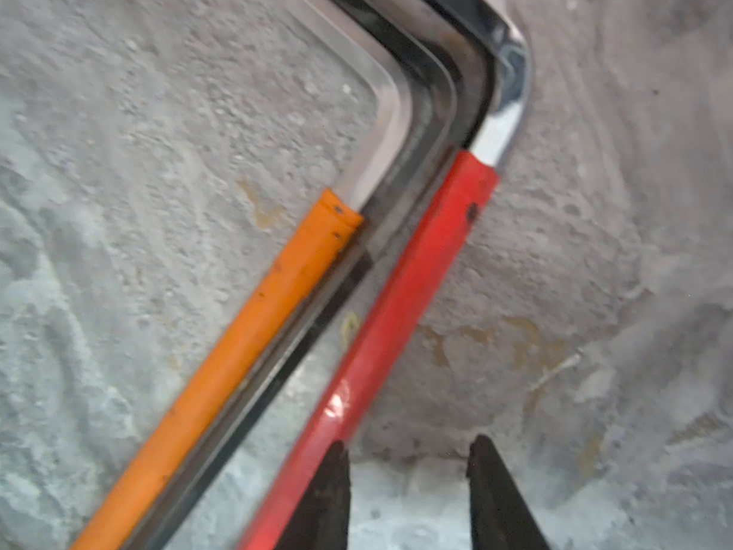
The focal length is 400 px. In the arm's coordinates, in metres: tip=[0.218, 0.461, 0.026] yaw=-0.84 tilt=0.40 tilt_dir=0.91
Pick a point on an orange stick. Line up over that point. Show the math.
Orange stick: pixel (241, 354)
Spot straight below the gripper: (401, 432)
Gap right in the image ≈ -0.039 m
Gap up in the image ≈ 0.023 m
Image right, in the arm's axes = (cos(yaw), sin(yaw)) = (cos(-0.84), sin(-0.84)) = (0.667, -0.745)
Image up, in the arm's axes = (-sin(yaw), cos(yaw)) = (0.745, 0.667)
Move = gap right · image right + gap up · image up = -0.039 · (0.667, -0.745) + 0.023 · (0.745, 0.667) = (-0.009, 0.044) m
New position = tip + move = (0.218, 0.461) + (-0.009, 0.044) = (0.209, 0.505) m
Distance to move = √((-0.009)² + 0.044²) = 0.045 m
Lined up before the move (within 0.02 m)? 0.045 ≥ 0.02, so no
